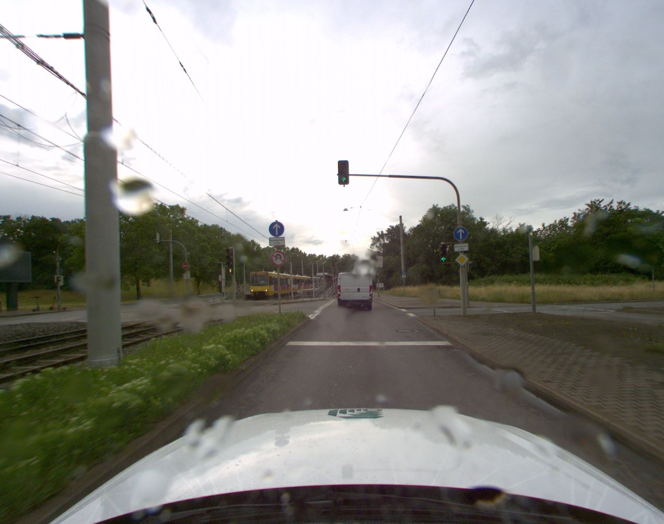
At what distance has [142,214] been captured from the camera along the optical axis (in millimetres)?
50169

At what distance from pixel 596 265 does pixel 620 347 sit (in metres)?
37.6

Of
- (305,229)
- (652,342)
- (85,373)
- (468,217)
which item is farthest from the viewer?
(468,217)

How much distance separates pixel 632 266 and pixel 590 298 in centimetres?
2430

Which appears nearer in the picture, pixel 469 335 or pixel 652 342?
pixel 652 342

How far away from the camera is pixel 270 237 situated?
1300 centimetres

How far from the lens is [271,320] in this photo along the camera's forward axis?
10.3 m

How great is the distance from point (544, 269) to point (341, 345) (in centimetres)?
4255

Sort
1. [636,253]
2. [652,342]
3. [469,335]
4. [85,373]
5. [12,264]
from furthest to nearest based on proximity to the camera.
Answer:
[636,253] > [12,264] > [469,335] > [652,342] > [85,373]

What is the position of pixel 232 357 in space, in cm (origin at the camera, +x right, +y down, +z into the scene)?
(-159, 153, 538)

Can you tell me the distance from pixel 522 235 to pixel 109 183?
46508 millimetres

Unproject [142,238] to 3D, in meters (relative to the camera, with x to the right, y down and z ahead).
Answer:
(-27.43, -3.30, 50.32)

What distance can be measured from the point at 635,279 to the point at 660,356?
116 feet

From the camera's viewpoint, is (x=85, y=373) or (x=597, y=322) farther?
(x=597, y=322)

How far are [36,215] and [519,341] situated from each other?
83.9 m

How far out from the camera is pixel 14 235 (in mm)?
57398

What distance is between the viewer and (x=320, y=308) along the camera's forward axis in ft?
65.8

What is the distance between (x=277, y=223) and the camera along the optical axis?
513 inches

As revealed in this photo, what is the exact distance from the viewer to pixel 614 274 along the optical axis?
31462mm

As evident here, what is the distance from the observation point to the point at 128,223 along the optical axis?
52.7 metres

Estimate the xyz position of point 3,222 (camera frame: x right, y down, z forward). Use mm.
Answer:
(-57913, -6646, 62804)

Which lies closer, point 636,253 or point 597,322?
point 597,322

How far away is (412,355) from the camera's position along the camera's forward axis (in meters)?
6.65
